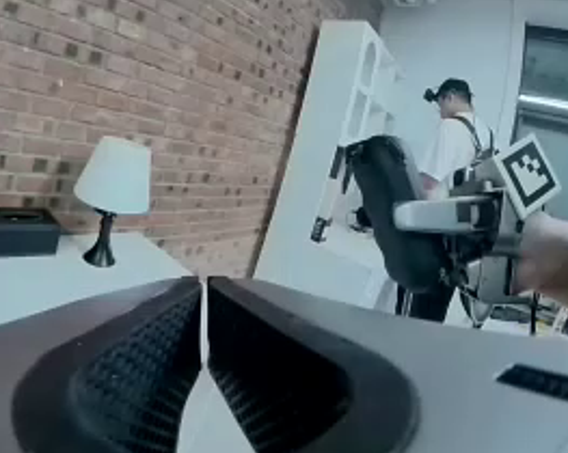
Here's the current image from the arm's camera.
At what distance from the camera does the point at <305, 117> appear, in feet? 6 feet
From where this photo was taken, how far away is the point at <484, 231>, in feet? 1 foot
For this image, determine the depth of the point at <372, 16>. Use feet. 8 feet
Looking at this photo, is the point at <208, 214> or the point at <96, 35> farther from where the picture was taken? The point at <208, 214>
i need the depth for the point at <173, 249>
Use feet. 5 feet
